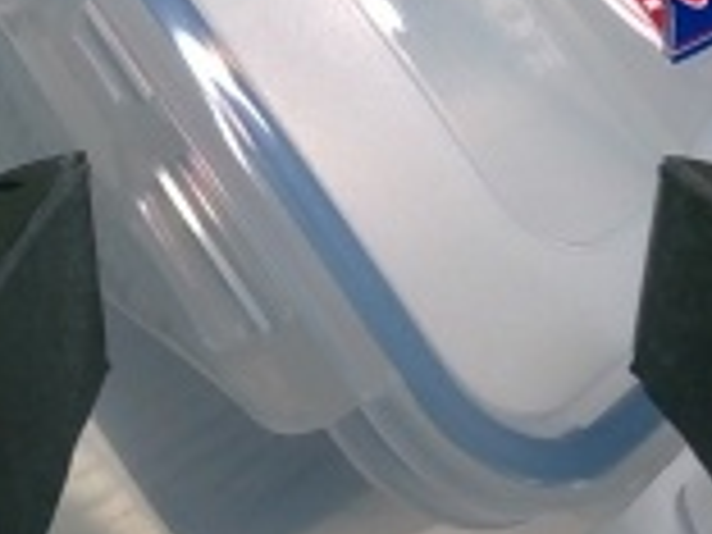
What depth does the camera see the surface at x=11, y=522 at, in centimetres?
8 centimetres

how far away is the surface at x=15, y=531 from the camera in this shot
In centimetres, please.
8 centimetres

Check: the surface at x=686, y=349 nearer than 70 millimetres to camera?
no

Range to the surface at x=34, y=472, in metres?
0.08 metres

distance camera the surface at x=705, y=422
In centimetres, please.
10 centimetres

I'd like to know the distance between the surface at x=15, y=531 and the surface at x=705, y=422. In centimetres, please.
7 centimetres

